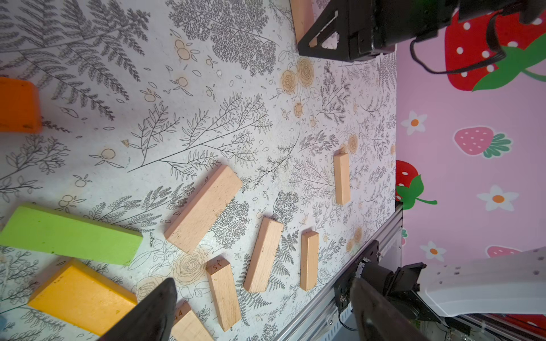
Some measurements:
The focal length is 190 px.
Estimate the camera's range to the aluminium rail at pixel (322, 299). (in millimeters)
About 374 millimeters.
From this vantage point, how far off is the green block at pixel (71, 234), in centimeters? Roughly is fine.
About 14 centimeters.
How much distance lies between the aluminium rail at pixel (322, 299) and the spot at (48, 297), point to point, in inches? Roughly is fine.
About 15 inches.
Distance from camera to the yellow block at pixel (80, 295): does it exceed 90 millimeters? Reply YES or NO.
YES.
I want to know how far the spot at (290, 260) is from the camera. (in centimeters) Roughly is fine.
About 31 centimeters.
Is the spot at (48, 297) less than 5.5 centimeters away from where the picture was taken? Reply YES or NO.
NO.
